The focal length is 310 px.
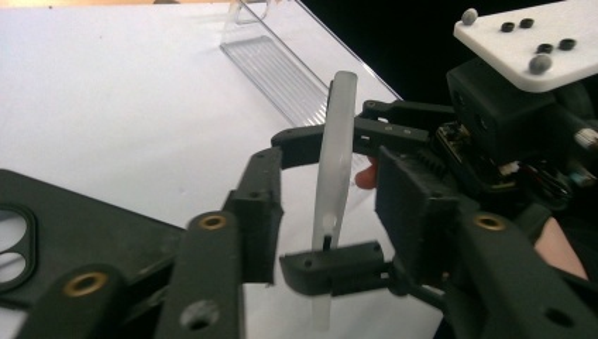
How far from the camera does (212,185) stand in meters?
0.283

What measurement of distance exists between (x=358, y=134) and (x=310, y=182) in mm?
167

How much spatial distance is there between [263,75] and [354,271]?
333mm

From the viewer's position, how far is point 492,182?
133 millimetres

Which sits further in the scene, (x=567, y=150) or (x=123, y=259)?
(x=123, y=259)

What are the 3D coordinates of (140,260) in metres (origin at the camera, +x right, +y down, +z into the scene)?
(-0.111, 0.064, 0.214)

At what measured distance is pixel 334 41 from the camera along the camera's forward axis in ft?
1.748

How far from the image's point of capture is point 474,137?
0.144m

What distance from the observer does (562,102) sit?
0.110 meters

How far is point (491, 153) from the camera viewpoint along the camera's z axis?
133 mm

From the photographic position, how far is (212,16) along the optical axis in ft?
1.391

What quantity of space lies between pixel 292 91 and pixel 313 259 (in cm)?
32.2

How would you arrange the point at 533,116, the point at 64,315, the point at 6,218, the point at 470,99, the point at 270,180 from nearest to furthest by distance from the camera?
the point at 64,315 < the point at 270,180 < the point at 533,116 < the point at 470,99 < the point at 6,218

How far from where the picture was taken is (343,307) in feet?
0.889

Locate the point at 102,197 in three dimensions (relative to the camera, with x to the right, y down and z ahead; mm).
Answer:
(-153, 21, 236)

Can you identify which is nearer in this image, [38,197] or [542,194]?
[542,194]

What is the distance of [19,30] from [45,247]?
226mm
